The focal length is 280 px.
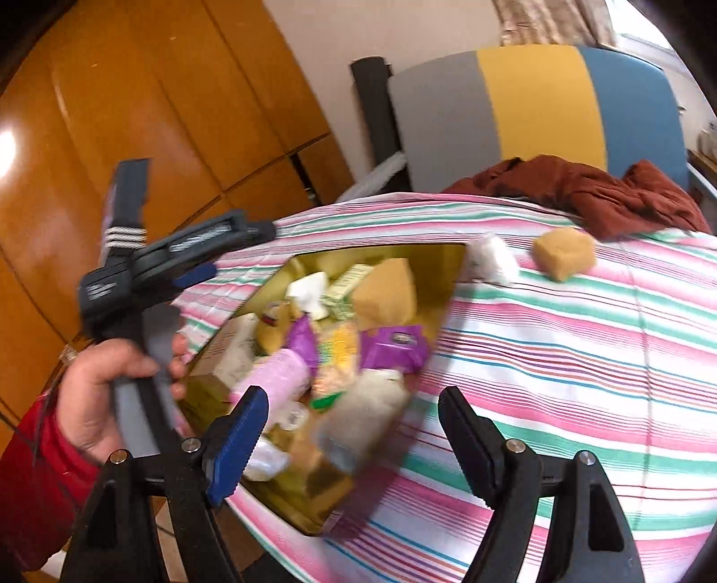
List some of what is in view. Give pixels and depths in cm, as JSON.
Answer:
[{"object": "white wad", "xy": [491, 260], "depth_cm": 25.4}, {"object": "sponge", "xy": [565, 254], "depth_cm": 21.5}, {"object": "tablecloth", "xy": [583, 359], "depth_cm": 16.6}]

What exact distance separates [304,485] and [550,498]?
184 millimetres

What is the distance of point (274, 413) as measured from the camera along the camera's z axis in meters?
0.207

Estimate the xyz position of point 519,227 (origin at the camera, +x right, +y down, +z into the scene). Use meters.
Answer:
(0.238, -0.122, 0.325)

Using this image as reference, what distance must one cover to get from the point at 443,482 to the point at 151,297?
0.727 feet

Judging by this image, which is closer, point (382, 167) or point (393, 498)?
point (393, 498)

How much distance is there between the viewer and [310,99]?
1.124 m

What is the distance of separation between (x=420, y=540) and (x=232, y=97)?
53.69 inches

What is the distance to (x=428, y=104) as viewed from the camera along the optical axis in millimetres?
754

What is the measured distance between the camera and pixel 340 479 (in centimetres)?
18.6

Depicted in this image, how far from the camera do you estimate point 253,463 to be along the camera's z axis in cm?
16.9

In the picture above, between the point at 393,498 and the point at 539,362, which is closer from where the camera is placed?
the point at 393,498

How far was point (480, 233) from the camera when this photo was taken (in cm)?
34.9

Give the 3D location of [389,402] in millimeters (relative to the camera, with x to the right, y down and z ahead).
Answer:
(24, 58, 171)

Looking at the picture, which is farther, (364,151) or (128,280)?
(364,151)

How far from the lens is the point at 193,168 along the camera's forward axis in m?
0.782

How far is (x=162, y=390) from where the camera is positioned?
5.82 inches

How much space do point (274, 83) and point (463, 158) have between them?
0.951 m
